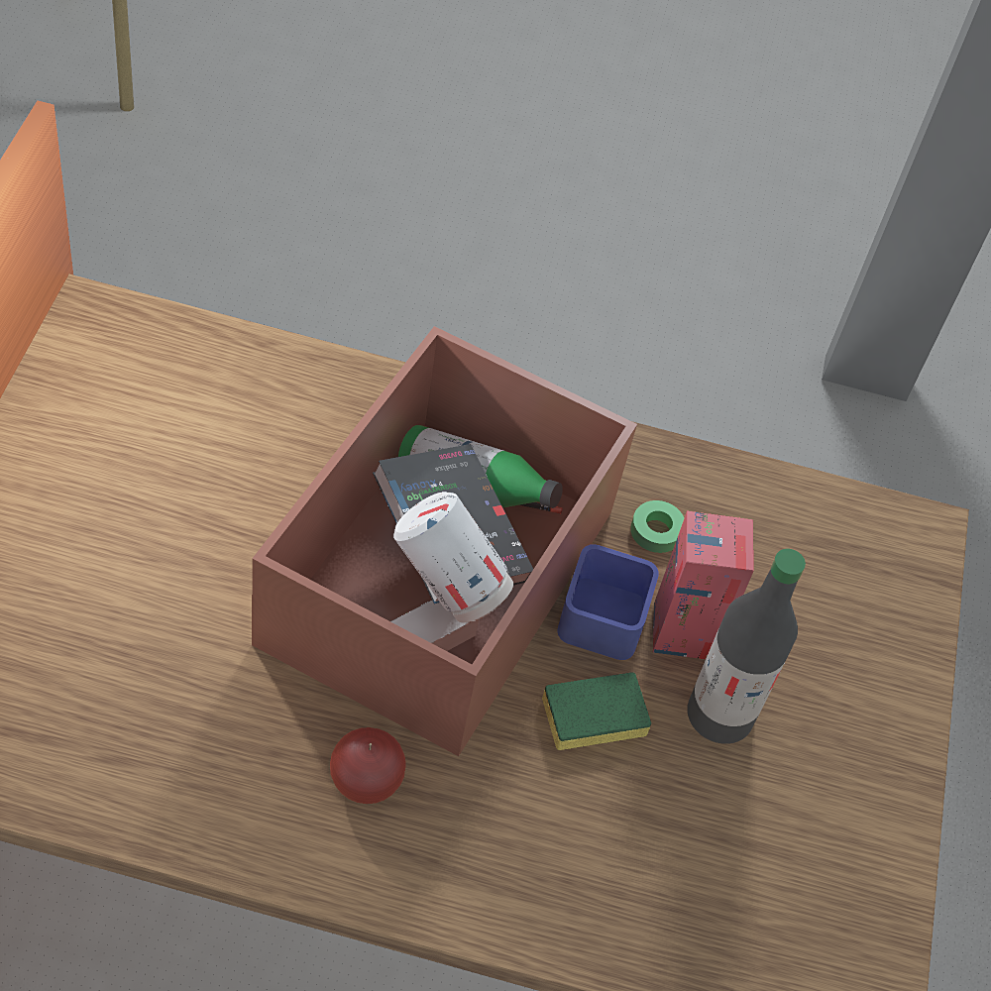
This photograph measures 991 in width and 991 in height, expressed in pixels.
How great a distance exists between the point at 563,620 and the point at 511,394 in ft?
0.876

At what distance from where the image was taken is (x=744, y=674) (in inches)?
69.07

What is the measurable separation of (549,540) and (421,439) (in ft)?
0.625

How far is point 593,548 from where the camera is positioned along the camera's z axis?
1.928m

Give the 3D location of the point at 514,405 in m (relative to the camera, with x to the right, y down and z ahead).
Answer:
(0.022, -0.103, 1.970)

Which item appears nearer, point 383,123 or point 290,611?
point 290,611

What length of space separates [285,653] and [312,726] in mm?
86

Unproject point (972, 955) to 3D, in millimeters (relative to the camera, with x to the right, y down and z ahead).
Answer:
(716, 690, 2565)

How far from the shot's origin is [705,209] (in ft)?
11.342

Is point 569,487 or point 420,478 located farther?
point 569,487

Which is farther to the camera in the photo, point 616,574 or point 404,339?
point 404,339

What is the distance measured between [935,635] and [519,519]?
0.502 m

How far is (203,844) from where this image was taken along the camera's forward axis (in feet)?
5.679

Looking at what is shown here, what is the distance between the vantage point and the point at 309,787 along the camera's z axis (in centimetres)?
178.2

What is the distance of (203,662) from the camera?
185.5cm

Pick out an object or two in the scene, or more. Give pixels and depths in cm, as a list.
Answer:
- box (702, 583): 181.2 cm

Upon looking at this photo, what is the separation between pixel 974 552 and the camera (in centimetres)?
301.9

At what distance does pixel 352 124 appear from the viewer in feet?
11.428
